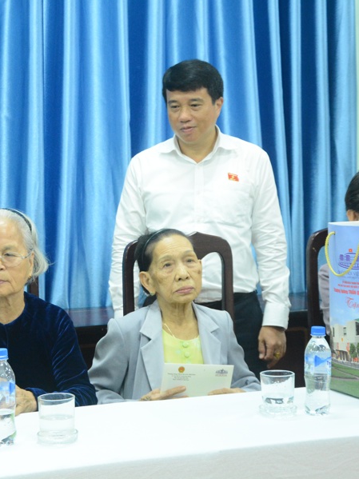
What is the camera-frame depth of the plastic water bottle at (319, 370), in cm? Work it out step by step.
Edge pixels: (317, 326), (317, 414)
Actual size across the view ~ 18.7 cm
Size in pixels = 414 - 326 = 88 px
Focal length ~ 700 px
Distance from the camera = focal length * actual size / size in pixels = 700 * 18.7 / 88 = 148.8 cm
